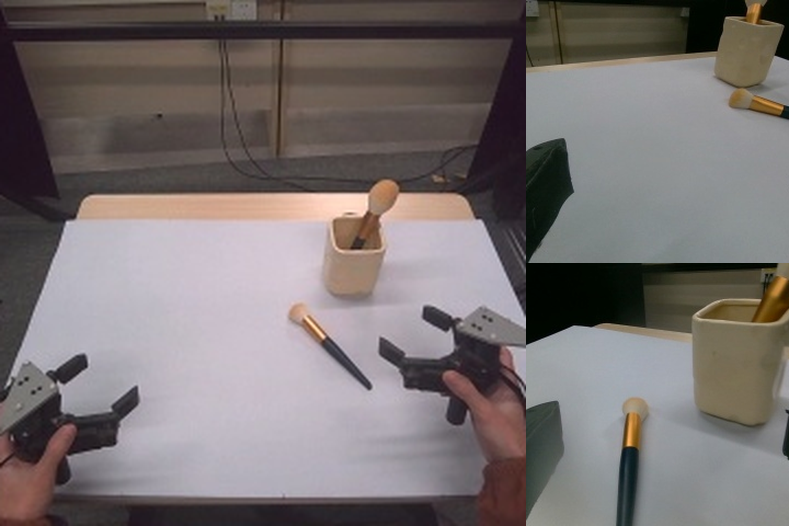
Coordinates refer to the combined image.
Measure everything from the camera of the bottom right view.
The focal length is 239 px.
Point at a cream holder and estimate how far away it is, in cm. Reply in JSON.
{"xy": [736, 362], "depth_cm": 20.9}
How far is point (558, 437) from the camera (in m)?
0.09
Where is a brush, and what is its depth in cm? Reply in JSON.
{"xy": [629, 453], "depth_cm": 21.3}
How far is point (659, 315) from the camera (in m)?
1.78
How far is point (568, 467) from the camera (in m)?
0.23
